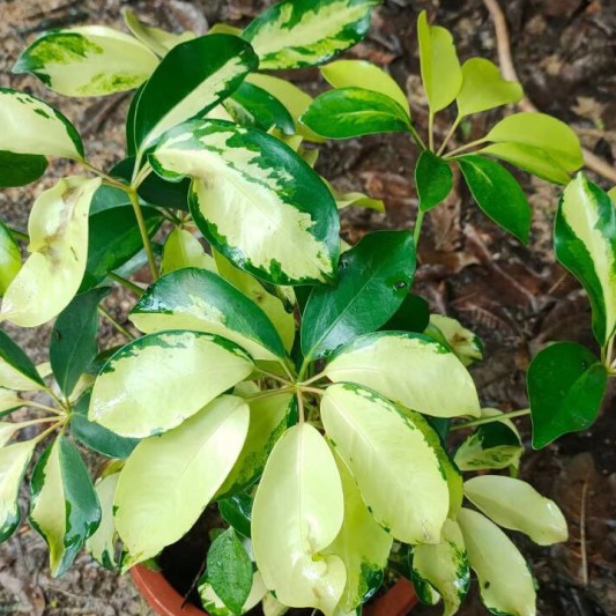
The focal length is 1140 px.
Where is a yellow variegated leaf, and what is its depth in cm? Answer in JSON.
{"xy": [299, 521], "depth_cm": 60.1}
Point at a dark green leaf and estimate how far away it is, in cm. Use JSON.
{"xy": [214, 298], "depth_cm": 63.5}
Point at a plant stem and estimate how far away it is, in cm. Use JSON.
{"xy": [143, 231], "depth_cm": 66.9}
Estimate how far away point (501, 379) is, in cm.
122.7
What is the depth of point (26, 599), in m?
1.070
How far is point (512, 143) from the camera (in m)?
0.695
